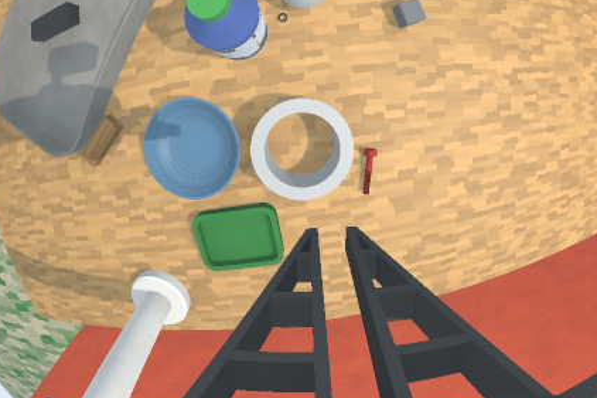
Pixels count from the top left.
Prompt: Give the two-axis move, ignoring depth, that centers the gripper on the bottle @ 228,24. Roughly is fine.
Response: Left: 0.07 metres, up: 0.12 metres.

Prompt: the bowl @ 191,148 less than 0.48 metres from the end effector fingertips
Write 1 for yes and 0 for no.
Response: 1

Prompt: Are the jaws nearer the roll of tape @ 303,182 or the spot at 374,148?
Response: The roll of tape @ 303,182.

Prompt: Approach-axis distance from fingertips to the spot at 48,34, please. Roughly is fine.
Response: About 0.19 metres.

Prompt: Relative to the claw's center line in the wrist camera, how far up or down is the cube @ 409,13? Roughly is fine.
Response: Up: 0.16 metres.

